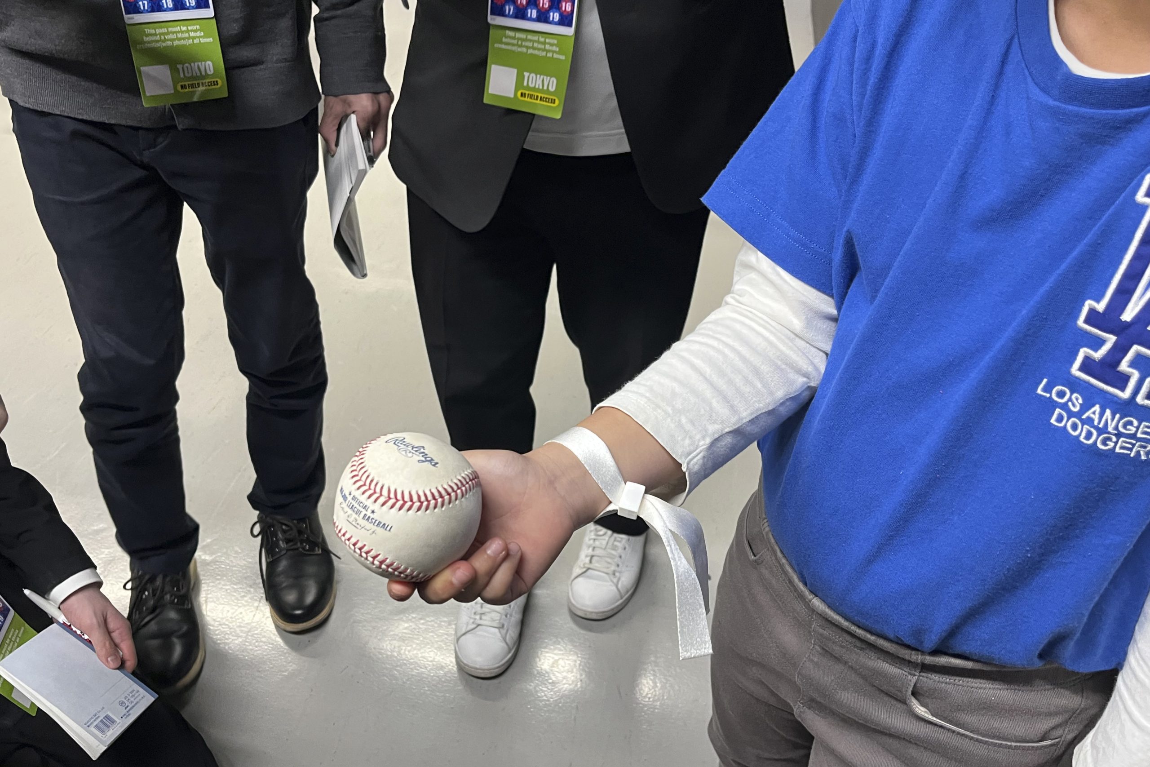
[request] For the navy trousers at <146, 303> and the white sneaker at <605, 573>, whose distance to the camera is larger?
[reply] The white sneaker
